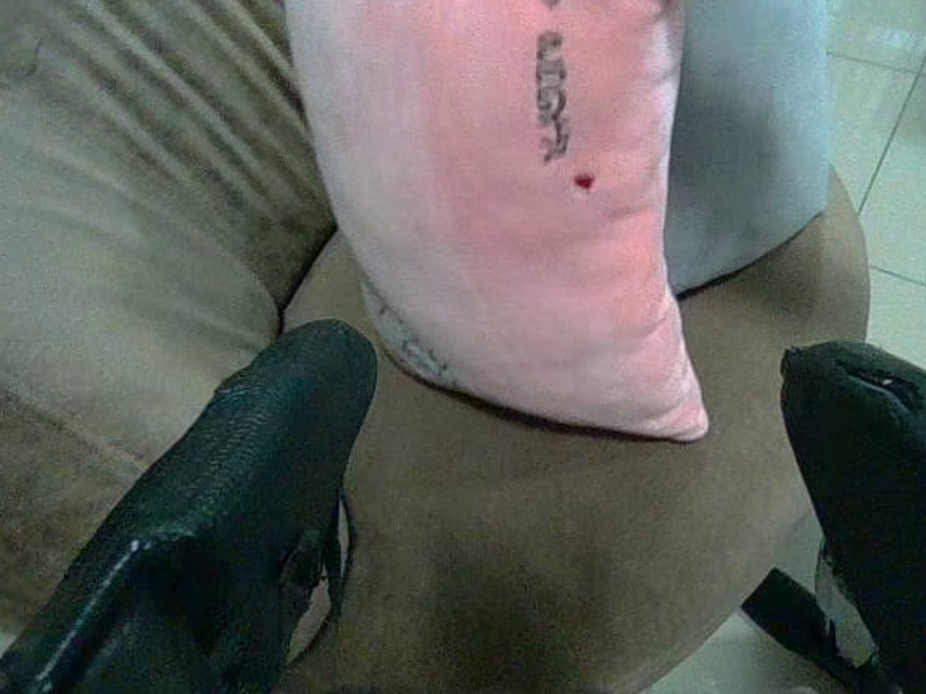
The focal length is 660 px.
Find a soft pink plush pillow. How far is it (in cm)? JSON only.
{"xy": [487, 65], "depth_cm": 28.9}
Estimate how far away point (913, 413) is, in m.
0.075
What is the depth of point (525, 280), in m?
0.359
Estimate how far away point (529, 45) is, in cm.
28.2
